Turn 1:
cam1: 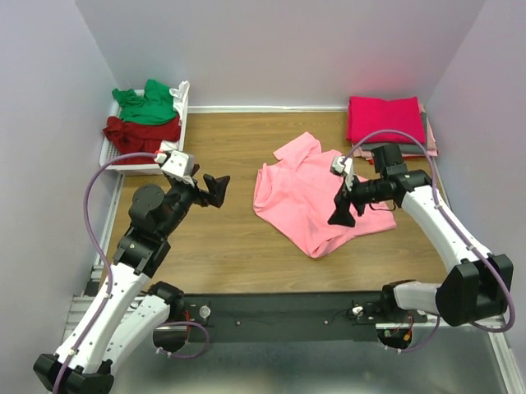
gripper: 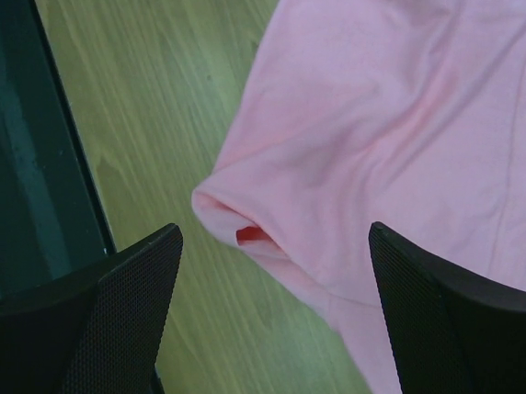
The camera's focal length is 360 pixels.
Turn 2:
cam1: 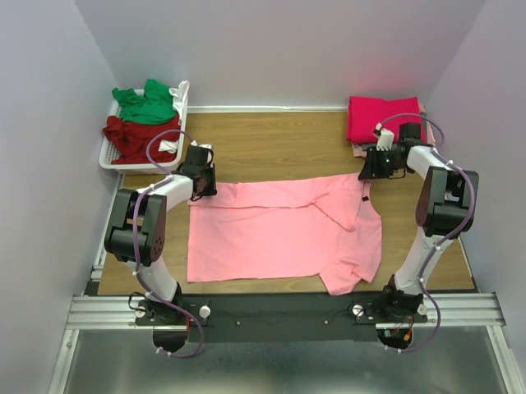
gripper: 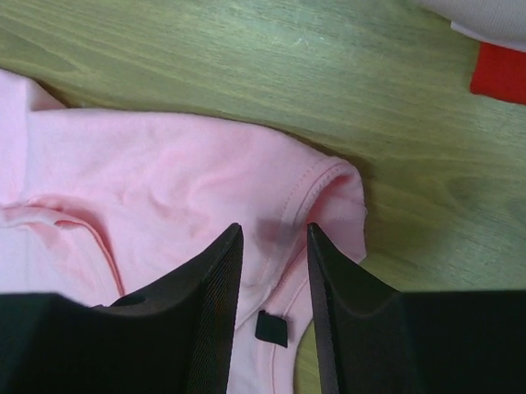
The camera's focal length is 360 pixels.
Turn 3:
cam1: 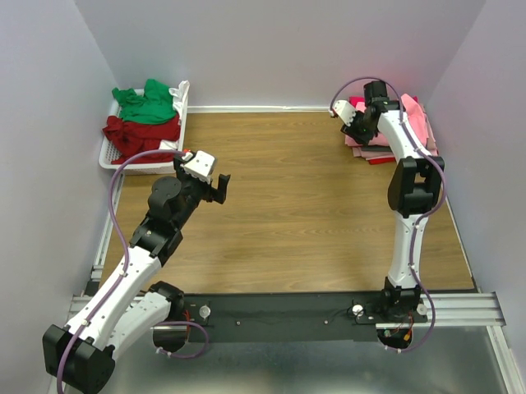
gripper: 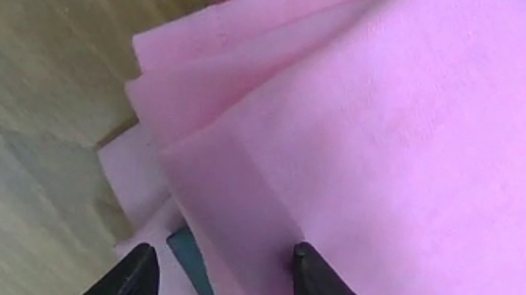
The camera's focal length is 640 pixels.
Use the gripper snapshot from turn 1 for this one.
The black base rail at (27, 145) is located 31.8 centimetres from the end effector's fingertips.
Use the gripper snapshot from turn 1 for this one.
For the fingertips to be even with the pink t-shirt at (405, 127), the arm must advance 13.0 centimetres.
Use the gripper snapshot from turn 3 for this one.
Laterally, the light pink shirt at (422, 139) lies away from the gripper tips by 4.6 centimetres right.
